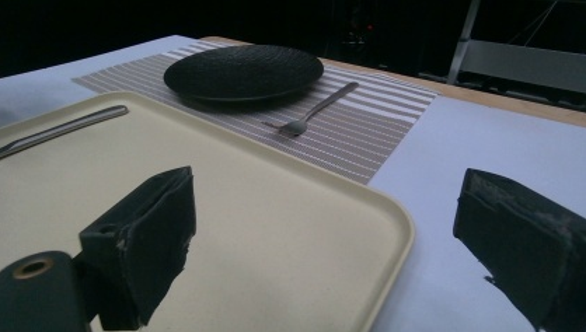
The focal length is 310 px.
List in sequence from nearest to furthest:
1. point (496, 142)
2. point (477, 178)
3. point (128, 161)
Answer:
point (477, 178)
point (128, 161)
point (496, 142)

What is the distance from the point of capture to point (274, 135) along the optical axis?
0.311 meters

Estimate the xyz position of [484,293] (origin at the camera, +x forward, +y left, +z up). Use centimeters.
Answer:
(17.0, -10.8, -7.2)

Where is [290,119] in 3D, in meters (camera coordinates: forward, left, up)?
(0.337, 0.002, 0.051)

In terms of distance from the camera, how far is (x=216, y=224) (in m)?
0.212

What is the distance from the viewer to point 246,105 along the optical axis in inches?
14.31

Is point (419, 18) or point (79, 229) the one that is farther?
point (419, 18)

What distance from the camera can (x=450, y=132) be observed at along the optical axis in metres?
0.312

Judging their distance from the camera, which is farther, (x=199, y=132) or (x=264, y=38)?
(x=264, y=38)

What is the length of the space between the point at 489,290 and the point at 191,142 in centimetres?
26.2

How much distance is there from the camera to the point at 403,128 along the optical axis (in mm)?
320

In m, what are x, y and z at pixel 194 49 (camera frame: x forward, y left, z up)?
(0.552, 0.179, 0.211)

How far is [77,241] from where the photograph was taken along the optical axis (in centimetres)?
20.0

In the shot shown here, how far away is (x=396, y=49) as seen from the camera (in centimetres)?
168.1

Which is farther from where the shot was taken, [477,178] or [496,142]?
[496,142]

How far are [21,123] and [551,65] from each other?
5.693ft

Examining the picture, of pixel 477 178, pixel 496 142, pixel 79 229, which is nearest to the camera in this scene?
pixel 477 178

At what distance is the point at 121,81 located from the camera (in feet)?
1.414

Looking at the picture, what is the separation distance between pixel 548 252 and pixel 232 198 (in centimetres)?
19.8

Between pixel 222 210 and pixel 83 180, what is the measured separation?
12.7 cm

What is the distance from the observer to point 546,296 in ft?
0.209

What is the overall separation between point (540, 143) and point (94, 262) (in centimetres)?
36.9

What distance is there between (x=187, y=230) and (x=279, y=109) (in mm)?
284
